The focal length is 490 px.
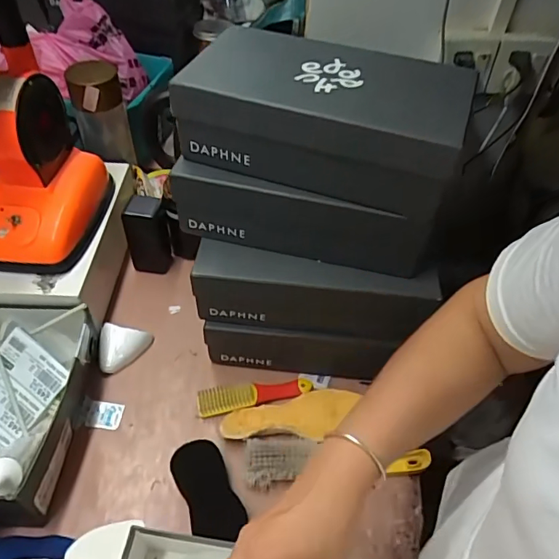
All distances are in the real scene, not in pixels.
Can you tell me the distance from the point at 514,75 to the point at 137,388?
742mm

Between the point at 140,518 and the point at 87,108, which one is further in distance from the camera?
the point at 87,108

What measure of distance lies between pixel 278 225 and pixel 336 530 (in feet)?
1.119

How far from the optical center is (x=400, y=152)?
1.517 ft

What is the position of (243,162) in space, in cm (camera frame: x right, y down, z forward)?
(-4.0, -13.0, 54.6)

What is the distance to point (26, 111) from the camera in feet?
1.996

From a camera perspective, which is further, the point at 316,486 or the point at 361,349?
the point at 361,349

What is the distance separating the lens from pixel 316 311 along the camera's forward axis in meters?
0.610

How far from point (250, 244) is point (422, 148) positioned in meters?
0.240

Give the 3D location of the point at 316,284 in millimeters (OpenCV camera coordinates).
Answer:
(43, 6, 576)

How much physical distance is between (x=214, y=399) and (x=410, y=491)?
27.4cm

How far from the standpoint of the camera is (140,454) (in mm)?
634

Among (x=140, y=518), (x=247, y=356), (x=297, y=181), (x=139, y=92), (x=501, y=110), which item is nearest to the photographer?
(x=297, y=181)

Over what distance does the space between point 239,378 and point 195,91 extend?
39.8cm

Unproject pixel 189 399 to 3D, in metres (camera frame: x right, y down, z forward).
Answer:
(-0.125, 0.166, 0.679)

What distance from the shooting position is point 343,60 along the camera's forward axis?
1.755 ft

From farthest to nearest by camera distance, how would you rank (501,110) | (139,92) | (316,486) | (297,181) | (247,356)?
(139,92), (501,110), (247,356), (297,181), (316,486)

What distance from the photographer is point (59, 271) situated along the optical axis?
0.662 metres

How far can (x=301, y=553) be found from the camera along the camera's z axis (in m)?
0.312

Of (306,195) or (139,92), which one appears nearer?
(306,195)

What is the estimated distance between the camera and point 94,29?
88.4 cm

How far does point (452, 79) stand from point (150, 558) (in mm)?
619

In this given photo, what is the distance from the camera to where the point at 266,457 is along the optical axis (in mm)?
599
